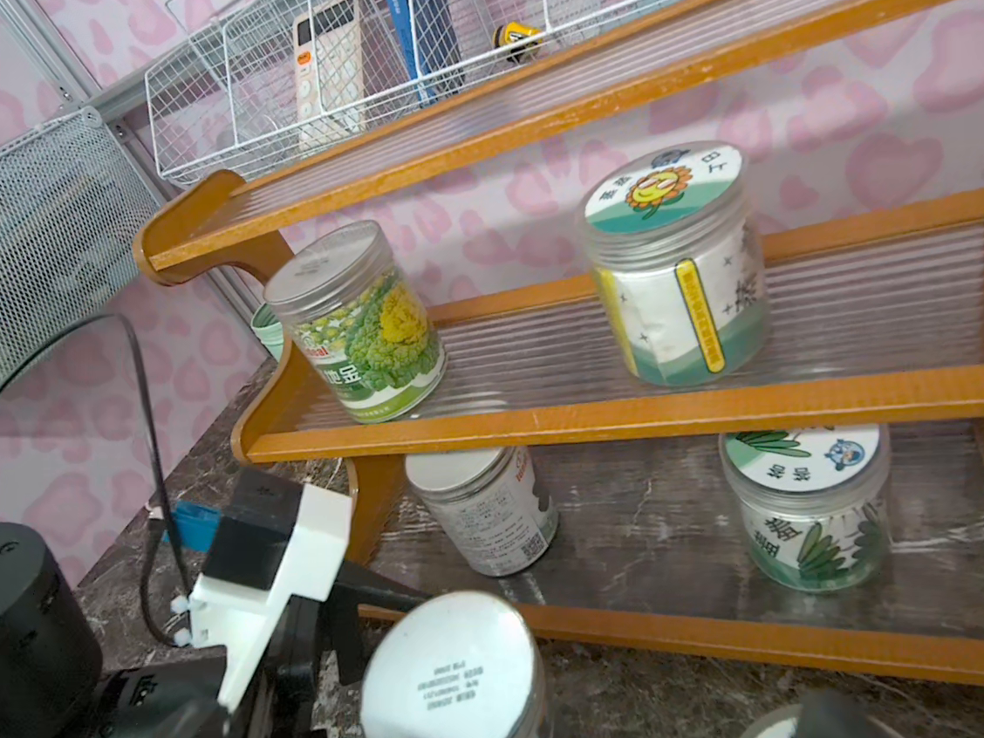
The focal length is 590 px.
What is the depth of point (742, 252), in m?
0.275
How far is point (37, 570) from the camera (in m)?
0.199
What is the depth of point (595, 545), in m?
0.456
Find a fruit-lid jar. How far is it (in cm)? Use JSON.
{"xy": [672, 242], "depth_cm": 25.9}
